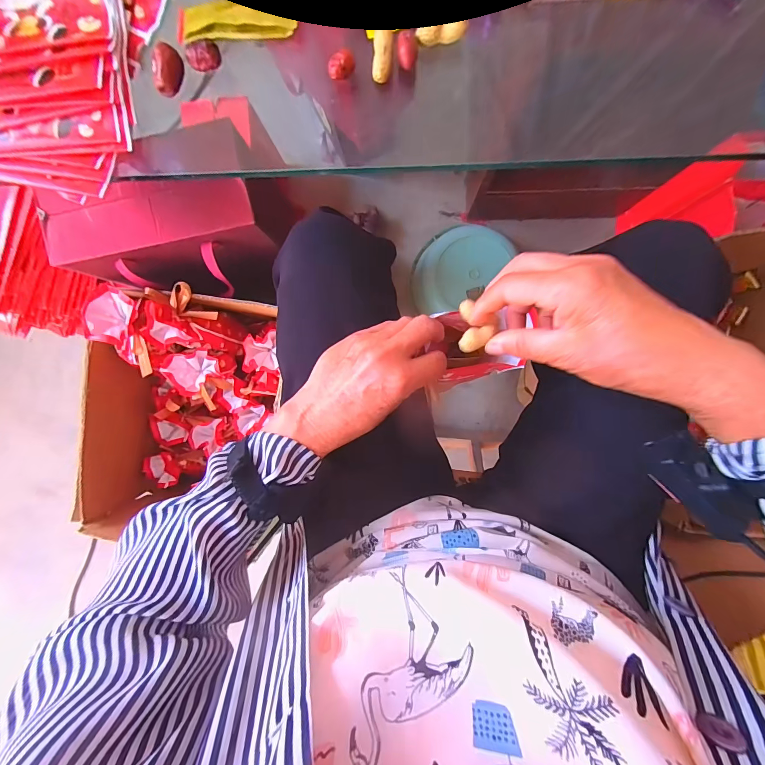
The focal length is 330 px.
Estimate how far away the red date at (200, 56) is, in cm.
27.9
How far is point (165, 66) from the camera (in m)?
0.28
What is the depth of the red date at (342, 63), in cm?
27.0
